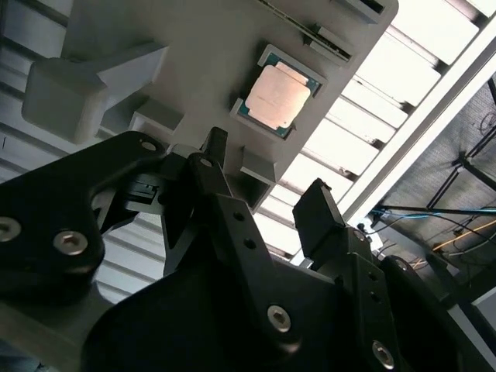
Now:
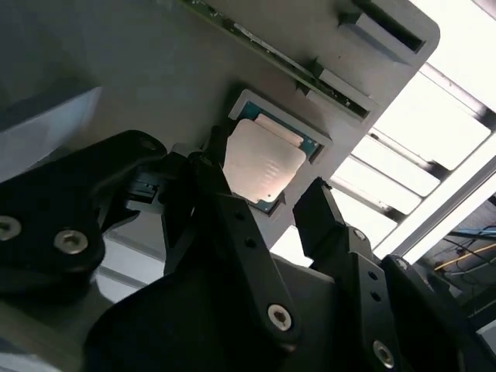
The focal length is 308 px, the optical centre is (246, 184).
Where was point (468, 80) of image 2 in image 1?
[422, 38]
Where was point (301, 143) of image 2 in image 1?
[307, 82]
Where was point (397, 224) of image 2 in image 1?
[379, 151]
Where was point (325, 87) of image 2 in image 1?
[322, 39]
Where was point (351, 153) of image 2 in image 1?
[342, 93]
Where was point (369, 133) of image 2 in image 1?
[355, 79]
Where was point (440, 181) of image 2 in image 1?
[408, 115]
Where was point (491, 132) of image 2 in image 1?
[441, 76]
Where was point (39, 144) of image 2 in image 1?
[139, 77]
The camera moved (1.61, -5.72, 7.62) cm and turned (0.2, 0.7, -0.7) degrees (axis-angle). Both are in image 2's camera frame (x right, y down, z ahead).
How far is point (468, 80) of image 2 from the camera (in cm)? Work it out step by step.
Match in image 1: (422, 38)
Lens distortion: small
Corrected for the turn = (422, 38) rotated by (-0.2, -0.7, 0.7) degrees = (419, 42)
Disparity in x = 419 − 468 = -49 px
Pixels from centre = 419 − 246 = 173 px
Depth = (focal length × move right − pixels from centre × move ahead) / disparity = (308 × 1.61 − 173 × 7.62) / (-49) = (495.88 − 1318.26) / (-49) = -822.38 / (-49) = 16.8 cm
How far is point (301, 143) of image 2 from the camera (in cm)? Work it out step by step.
Match in image 1: (307, 82)
Lens distortion: small
Corrected for the turn = (307, 82) rotated by (-0.2, -0.7, 0.7) degrees = (304, 84)
Disparity in y = 84 − 143 = -59 px
Pixels from centre = 84 − 184 = -100 px
Depth = (focal length × move down − pixels from centre × move ahead) / disparity = (308 × (-5.72) − (-100) × 7.62) / (-59) = (-1761.76 − (-762)) / (-59) = -999.76 / (-59) = 16.9 cm
